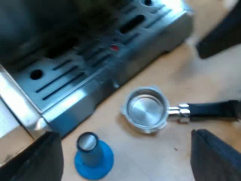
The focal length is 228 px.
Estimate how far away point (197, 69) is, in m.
0.39
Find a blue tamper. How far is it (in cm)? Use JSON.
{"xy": [92, 155], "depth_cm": 25.0}
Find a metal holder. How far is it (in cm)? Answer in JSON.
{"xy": [146, 110], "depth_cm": 32.3}
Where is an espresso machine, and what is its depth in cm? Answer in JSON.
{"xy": [75, 88], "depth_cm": 29.9}
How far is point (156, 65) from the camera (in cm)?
39.1
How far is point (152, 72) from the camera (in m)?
0.38
